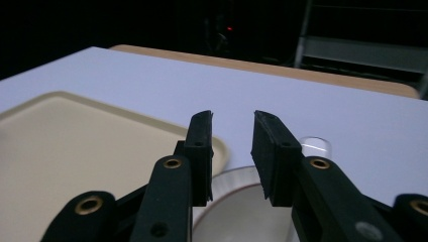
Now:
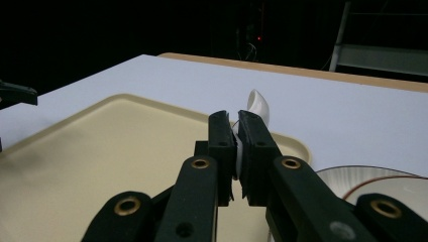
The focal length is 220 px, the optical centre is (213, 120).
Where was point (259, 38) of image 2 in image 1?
[230, 28]
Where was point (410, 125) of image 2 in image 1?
[331, 121]
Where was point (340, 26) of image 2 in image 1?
[305, 18]
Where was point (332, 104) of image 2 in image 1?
[267, 100]
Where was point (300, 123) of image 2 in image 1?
[232, 121]
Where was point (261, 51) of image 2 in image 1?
[232, 42]
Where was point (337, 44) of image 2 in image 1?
[302, 36]
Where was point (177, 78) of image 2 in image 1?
[122, 73]
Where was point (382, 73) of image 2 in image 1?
[343, 64]
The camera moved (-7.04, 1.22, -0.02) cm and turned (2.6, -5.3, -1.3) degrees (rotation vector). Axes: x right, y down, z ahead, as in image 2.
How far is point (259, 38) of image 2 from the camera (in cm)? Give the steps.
Match in image 1: (230, 28)
Lens distortion: small
Corrected for the turn = (230, 28) rotated by (-2.6, 5.3, 1.3) degrees = (252, 39)
Disparity in x = 252 − 259 = -7 px, too small to triangulate
Depth by eye ≈ 190.9 cm
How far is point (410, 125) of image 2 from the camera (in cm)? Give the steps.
Match in image 1: (331, 121)
Lens distortion: small
Corrected for the turn = (331, 121) rotated by (-2.6, 5.3, 1.3) degrees = (359, 134)
Disparity in x = 359 − 410 = -51 px
Pixels from centre = 359 − 213 = 146 px
Depth = (focal length × move right − pixels from centre × move ahead) / disparity = (220 × (-7.04) − 146 × (-0.02)) / (-51) = (-1548.8 − (-2.92)) / (-51) = -1545.88 / (-51) = 30.3 cm
